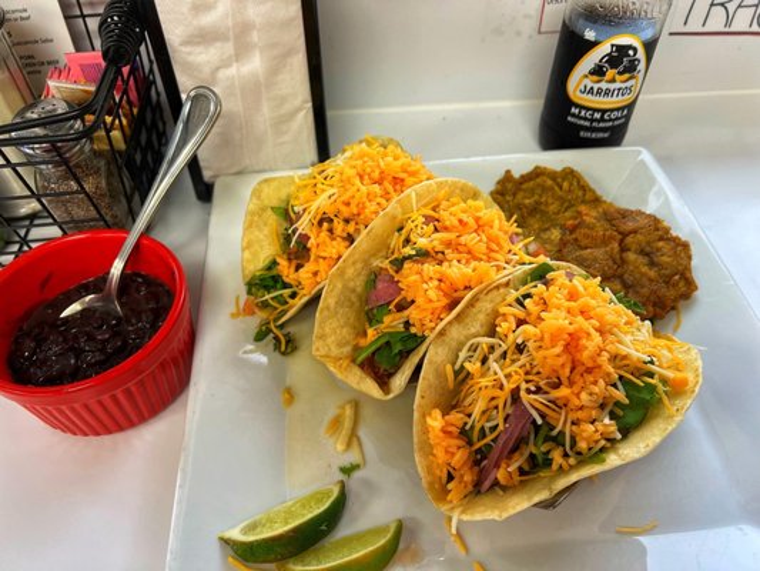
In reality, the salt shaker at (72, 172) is 0.039 m wide.
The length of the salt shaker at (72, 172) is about 0.077 m.
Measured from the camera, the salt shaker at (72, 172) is 0.421 m away.
